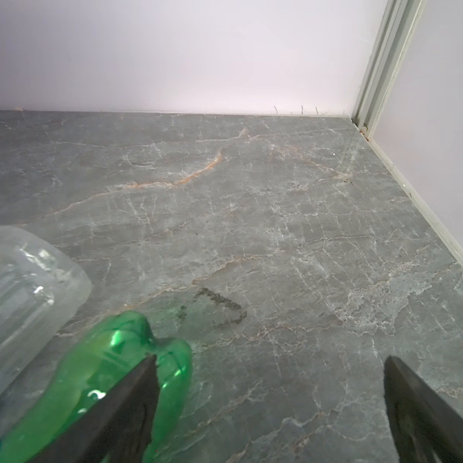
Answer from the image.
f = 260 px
Distance from the fingertips to the green bottle: 7 cm.
